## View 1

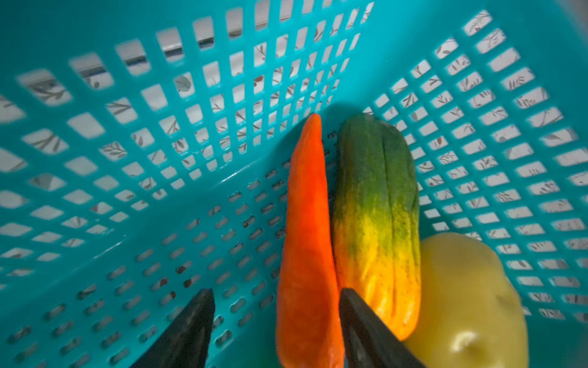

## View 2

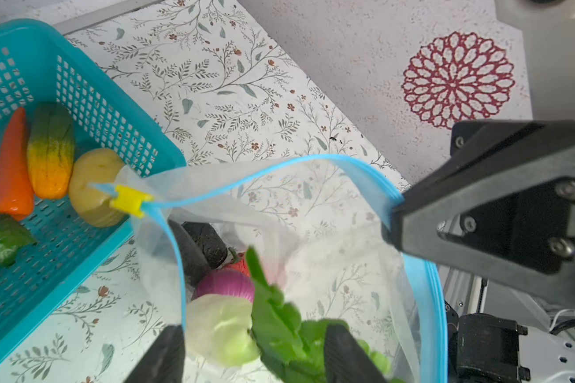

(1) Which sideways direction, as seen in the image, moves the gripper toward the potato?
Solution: left
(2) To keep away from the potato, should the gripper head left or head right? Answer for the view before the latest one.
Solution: left
